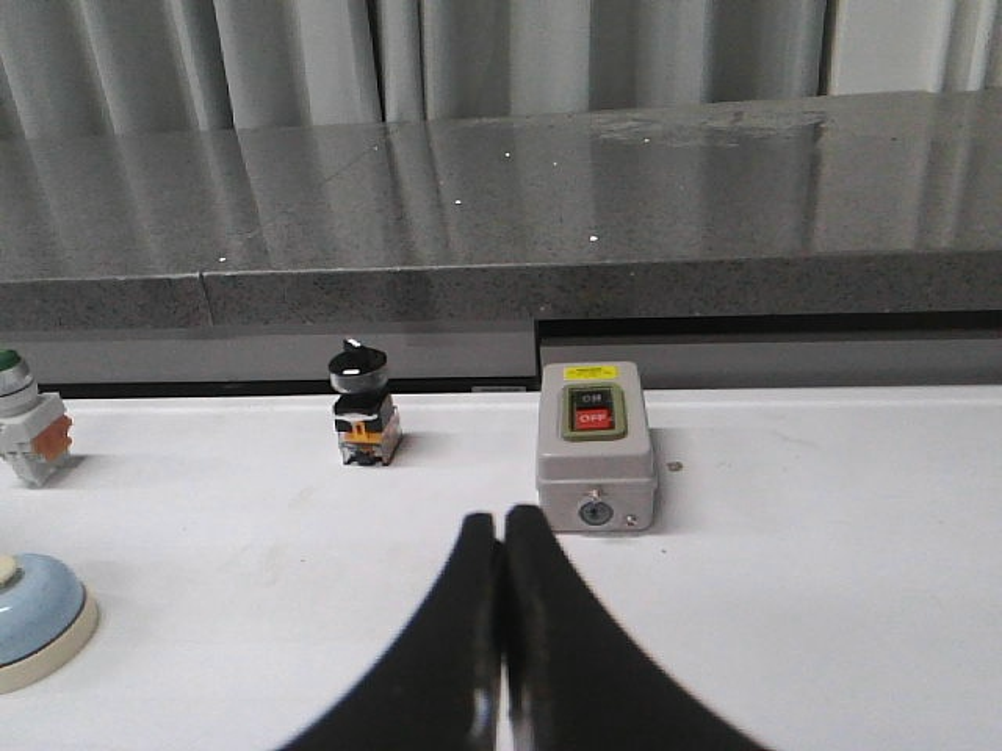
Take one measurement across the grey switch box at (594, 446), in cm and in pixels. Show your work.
Physical span ≈ 5.6 cm
Edges: (537, 446), (652, 446)
Apparent span = 652 − 537 = 115 px
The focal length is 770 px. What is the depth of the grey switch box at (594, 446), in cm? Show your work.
Depth = focal length × physical span ÷ apparent span = 770 × 5.6 ÷ 115 = 37.5 cm
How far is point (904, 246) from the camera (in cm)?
46.5
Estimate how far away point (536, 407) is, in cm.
51.7
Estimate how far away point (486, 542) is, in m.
0.099
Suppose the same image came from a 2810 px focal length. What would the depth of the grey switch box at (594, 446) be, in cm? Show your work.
Depth = focal length × physical span ÷ apparent span = 2810 × 5.6 ÷ 115 = 136.8 cm
